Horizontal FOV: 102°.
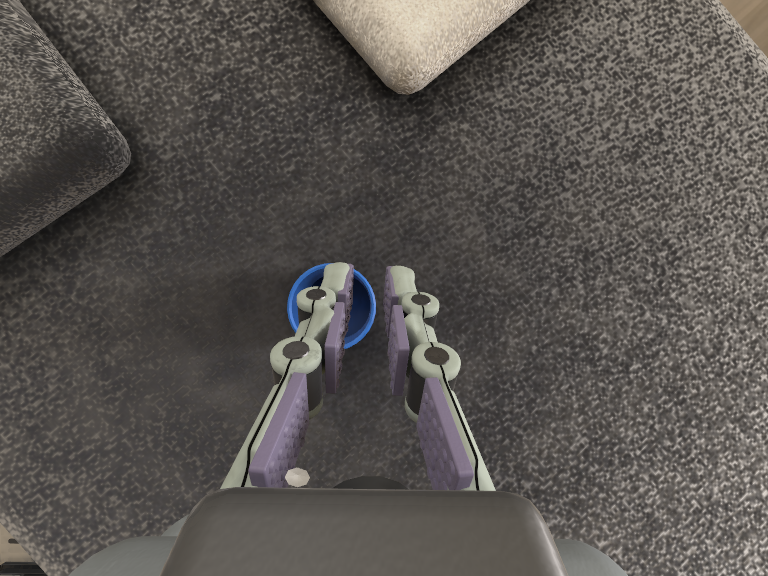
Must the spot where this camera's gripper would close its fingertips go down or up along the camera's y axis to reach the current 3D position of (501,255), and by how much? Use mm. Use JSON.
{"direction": "up", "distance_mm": 37}

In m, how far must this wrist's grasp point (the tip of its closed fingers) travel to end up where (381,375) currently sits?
0.147

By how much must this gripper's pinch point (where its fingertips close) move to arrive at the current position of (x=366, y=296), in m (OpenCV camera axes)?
(-0.008, 0.000, 0.129)

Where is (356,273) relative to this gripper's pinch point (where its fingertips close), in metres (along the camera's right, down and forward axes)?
(-0.012, -0.018, 0.081)

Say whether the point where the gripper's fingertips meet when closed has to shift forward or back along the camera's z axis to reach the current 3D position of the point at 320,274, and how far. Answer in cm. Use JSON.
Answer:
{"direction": "forward", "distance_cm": 10.8}

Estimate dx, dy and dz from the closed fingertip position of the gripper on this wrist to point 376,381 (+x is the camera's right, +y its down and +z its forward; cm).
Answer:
(0.1, 7.3, 13.0)

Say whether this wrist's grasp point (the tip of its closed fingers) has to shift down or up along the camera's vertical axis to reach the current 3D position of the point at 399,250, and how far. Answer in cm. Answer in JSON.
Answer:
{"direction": "up", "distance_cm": 4.0}

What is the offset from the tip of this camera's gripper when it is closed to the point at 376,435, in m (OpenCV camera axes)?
(0.001, 0.119, 0.128)

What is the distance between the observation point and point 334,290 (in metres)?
0.126

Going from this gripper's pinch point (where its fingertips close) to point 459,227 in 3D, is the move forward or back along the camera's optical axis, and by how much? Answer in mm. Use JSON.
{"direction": "forward", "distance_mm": 140}

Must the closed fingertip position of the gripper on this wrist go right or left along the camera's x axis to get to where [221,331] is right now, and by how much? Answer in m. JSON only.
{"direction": "left", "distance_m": 0.130}

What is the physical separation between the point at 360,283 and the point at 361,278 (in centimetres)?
4.8

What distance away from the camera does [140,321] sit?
0.851 feet

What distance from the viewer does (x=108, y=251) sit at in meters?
0.260

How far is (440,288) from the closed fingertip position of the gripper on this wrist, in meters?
0.148

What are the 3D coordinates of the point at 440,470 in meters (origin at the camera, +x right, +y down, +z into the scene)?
(0.014, 0.044, 0.075)

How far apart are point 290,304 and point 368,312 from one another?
0.240 ft

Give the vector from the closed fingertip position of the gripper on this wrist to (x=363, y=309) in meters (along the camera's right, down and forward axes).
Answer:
(-0.011, 0.011, 0.128)

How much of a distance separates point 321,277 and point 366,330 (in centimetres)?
7.4

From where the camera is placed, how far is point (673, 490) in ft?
0.926
